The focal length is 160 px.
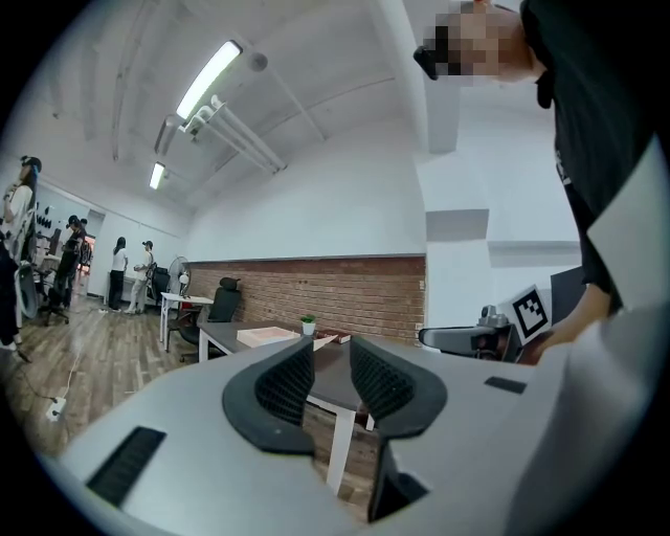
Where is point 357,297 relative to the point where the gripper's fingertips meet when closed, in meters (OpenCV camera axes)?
(0.185, 0.234, 1.188)

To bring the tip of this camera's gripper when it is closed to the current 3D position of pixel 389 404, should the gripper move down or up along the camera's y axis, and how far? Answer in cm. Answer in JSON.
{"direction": "down", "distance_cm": 2.4}

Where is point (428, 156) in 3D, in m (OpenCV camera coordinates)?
(0.694, -0.792, 0.931)

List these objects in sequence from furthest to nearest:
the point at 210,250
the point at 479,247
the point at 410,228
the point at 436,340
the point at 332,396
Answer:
the point at 210,250
the point at 410,228
the point at 479,247
the point at 332,396
the point at 436,340

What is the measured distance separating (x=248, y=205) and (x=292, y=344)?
267.0 centimetres

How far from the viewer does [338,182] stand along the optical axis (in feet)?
4.952

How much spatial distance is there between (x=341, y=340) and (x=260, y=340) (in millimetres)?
554

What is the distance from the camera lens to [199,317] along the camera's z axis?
1.989 m

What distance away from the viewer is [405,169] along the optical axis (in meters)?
1.216

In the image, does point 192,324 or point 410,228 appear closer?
point 410,228

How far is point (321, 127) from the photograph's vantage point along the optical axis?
1.669 metres

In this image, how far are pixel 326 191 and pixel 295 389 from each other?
1.696 metres

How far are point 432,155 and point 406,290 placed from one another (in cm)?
104.3

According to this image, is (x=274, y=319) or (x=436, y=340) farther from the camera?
(x=274, y=319)

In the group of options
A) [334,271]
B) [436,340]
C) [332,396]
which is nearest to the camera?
[436,340]

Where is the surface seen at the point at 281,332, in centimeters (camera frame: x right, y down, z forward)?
(-38.1, 49.1, 104.2)

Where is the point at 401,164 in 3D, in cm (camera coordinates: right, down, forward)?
(61.2, -90.5, 124.3)

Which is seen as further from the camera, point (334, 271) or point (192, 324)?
point (192, 324)

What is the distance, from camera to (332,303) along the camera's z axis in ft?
4.544

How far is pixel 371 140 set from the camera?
146.9cm

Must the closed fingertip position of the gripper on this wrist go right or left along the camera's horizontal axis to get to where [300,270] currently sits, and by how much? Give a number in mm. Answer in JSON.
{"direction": "left", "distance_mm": 358}

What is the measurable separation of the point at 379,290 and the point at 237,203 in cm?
271.8

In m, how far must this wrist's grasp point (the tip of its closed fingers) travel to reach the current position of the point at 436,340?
0.169

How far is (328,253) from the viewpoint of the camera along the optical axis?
1.362 m

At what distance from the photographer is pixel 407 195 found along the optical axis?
3.809ft

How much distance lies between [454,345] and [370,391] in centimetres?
16.9

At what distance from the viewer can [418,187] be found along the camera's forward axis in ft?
3.708
